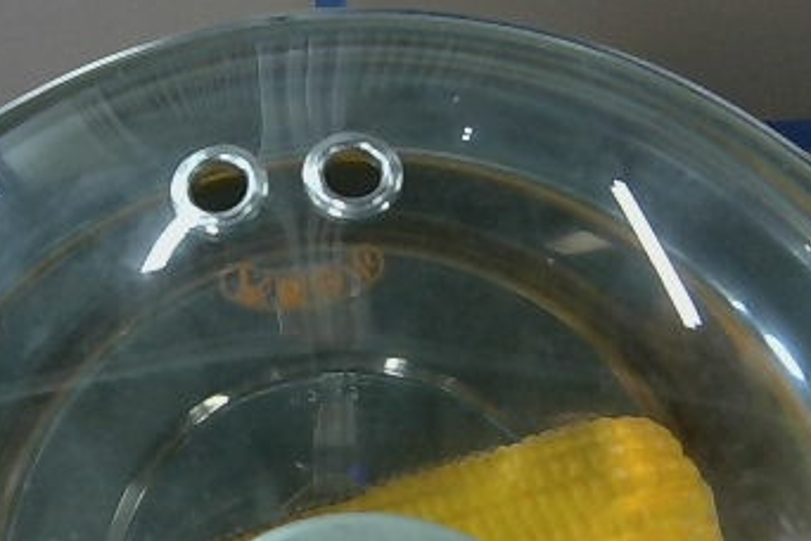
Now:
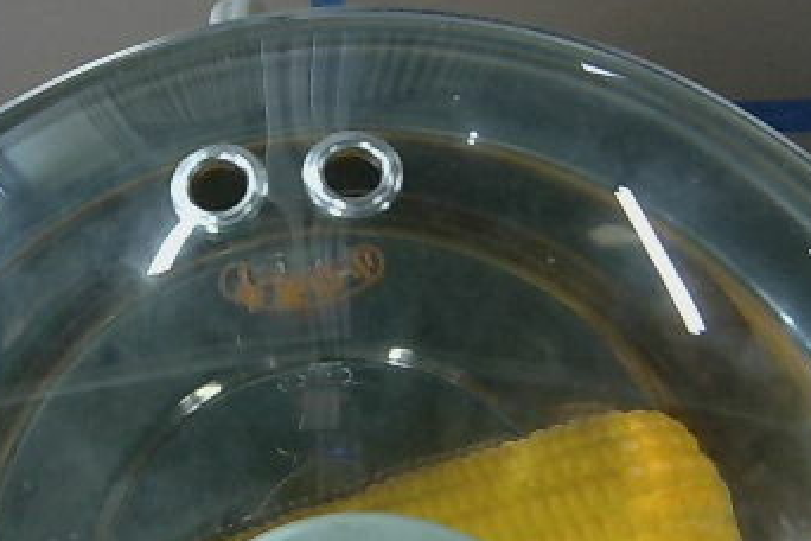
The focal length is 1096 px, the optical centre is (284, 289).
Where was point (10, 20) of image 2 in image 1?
[25, 49]
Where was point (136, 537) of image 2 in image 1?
[143, 540]
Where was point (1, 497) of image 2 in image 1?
[19, 505]
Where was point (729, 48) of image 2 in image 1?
[719, 68]
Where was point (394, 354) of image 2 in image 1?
[391, 364]
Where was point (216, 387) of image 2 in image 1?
[223, 398]
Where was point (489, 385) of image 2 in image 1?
[486, 395]
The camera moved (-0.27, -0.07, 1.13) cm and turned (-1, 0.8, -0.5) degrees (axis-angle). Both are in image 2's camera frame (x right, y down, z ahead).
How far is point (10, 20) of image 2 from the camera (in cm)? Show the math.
Match in image 1: (25, 49)
Lens distortion: small
With the camera's turn undone = (25, 49) rotated by (1, -0.8, 0.5) degrees = (10, 26)
Shift in y = 26 - 20 = 6 px, too small to triangulate
Depth by eye ≈ 33.9 cm
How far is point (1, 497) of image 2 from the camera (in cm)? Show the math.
Match in image 1: (19, 505)
Lens distortion: small
With the camera's turn undone = (19, 505) rotated by (1, -0.8, 0.5) degrees = (2, 484)
Shift in y = 484 - 497 = -13 px
Pixels from centre = 484 - 289 = 195 px
Depth = (focal length * move down - pixels from centre * move ahead) / shift = (1096 * (-0.07) - 195 * 1.13) / (-13) = (-76.72 - 220.35) / (-13) = -297.07 / (-13) = 22.9 cm
